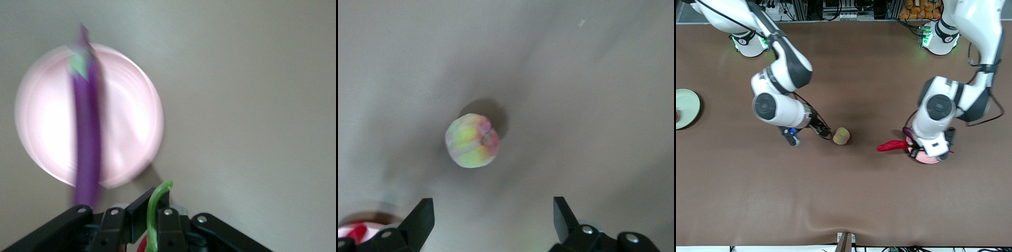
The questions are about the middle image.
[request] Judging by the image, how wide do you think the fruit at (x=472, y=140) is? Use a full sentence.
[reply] The breadth of the fruit at (x=472, y=140) is about 7.2 cm.
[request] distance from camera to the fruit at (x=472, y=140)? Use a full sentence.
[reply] The z-distance from the camera to the fruit at (x=472, y=140) is 25.7 cm.
